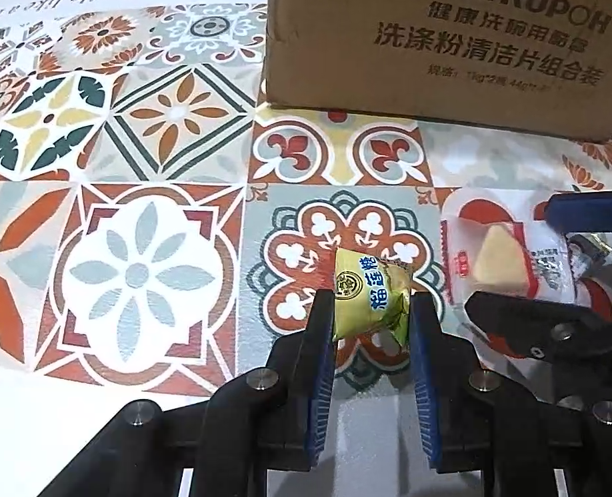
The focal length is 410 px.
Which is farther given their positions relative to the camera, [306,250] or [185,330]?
[306,250]

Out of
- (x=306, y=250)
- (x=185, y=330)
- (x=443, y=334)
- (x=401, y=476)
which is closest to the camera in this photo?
(x=443, y=334)

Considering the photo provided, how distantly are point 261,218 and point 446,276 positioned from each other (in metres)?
0.085

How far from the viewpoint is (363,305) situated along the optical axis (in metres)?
0.112

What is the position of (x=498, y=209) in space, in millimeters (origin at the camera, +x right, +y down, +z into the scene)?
(96, -18, 189)

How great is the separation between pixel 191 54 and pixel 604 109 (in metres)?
0.272

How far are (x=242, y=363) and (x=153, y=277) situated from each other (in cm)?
5.2

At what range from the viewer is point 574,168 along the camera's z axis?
20.8cm

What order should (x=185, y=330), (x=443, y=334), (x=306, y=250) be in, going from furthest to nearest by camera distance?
(x=306, y=250) → (x=185, y=330) → (x=443, y=334)

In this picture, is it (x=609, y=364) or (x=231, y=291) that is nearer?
(x=609, y=364)

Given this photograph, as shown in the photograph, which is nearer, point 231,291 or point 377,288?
point 377,288

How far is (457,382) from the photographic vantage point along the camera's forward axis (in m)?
0.081

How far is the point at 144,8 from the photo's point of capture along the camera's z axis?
28.3 centimetres

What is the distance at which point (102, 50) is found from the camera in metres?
0.248

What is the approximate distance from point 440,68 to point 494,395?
16.7 cm

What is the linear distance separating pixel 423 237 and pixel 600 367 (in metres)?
0.104

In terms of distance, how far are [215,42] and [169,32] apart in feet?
0.140

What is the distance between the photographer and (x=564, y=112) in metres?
0.200

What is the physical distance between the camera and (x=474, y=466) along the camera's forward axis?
0.215 ft

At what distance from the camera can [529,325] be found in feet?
0.372

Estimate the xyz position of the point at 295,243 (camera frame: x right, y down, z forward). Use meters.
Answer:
(-0.004, -0.002, 0.175)

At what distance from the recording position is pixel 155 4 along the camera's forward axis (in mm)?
287

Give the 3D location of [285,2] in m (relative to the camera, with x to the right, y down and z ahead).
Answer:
(-0.013, -0.107, 0.157)
